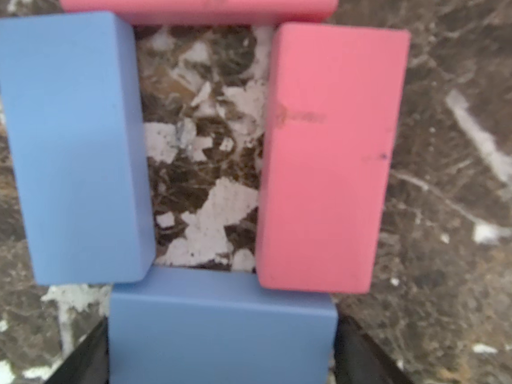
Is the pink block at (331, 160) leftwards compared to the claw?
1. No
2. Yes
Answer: 1
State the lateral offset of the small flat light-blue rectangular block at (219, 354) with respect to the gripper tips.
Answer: 0.2 cm to the left
